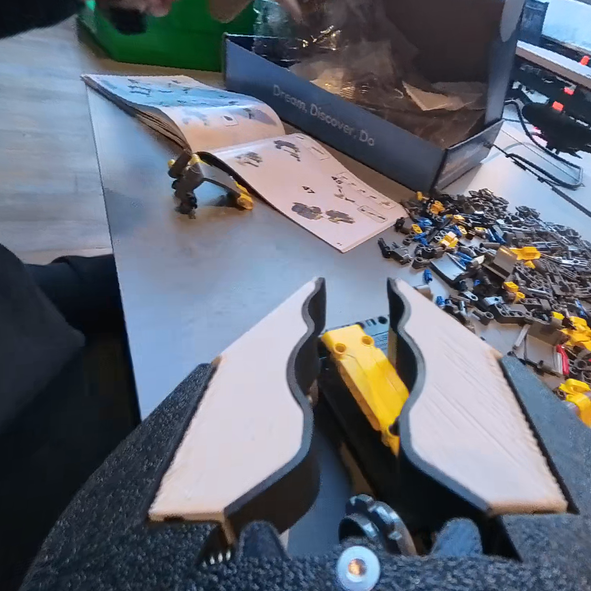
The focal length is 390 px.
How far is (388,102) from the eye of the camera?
1.523 ft

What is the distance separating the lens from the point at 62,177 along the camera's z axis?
1.611m

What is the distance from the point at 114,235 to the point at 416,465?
0.892 ft

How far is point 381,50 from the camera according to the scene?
497 mm

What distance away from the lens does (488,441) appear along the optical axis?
67mm

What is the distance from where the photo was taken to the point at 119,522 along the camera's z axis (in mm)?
64

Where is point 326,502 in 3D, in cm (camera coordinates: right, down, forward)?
(1.5, 9.4, 16.7)

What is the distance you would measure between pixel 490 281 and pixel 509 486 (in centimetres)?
28.4

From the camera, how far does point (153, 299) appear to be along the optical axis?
0.250 meters

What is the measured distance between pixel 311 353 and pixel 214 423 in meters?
0.032

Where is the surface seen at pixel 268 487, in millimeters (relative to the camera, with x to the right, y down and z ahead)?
(-4, 33, 65)

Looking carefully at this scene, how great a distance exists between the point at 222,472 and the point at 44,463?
14.3 centimetres

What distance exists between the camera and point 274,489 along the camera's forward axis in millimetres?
65

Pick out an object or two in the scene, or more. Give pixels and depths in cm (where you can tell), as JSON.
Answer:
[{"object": "booklet", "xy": [300, 181], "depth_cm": 38.8}, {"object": "green bin", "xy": [170, 31], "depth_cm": 55.0}, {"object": "small grey-yellow assembly", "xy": [200, 181]}, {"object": "box", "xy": [324, 121], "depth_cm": 47.5}, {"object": "black toothed wheel", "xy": [374, 519], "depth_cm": 13.0}, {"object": "grey table", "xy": [200, 285], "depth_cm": 26.5}]

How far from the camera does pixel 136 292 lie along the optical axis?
0.823ft
